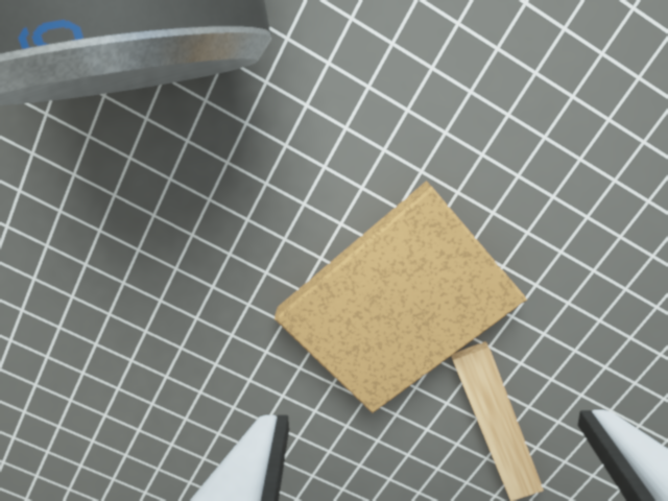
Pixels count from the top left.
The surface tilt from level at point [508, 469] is 0°.
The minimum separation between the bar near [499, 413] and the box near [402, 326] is 0.5 cm.
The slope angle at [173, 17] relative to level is 36°.
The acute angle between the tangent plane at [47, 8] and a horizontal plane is 6°.
